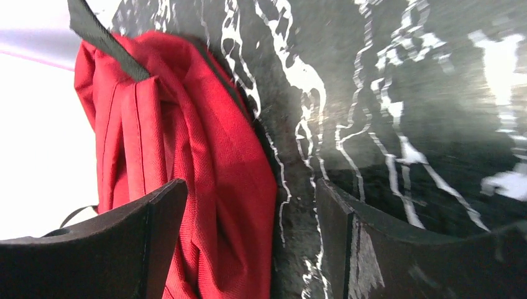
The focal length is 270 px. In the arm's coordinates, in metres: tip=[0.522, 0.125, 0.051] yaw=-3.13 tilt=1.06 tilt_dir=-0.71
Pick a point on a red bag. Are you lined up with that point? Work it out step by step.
Red bag: at (169, 115)
Where the gripper would land, going straight down: (295, 171)
Gap right in the picture ~ -0.061 m
Gap up in the picture ~ 0.034 m
Picture right, in the arm's axes = (cos(yaw), sin(yaw)) = (cos(-3.13), sin(-3.13)) = (-1.000, -0.012)
Picture up, in the arm's axes = (-sin(yaw), cos(yaw)) = (0.012, -1.000)
Move = gap right * picture right + gap up * picture up = -0.061 * (-1.000, -0.012) + 0.034 * (0.012, -1.000) = (0.061, -0.033) m
Goal = tip + move = (0.522, 0.125) + (0.061, -0.033) = (0.583, 0.092) m
Length of the move = sqrt(0.061**2 + (-0.033)**2) = 0.069 m
Lined up (within 0.02 m)? 0.069 >= 0.02, so no
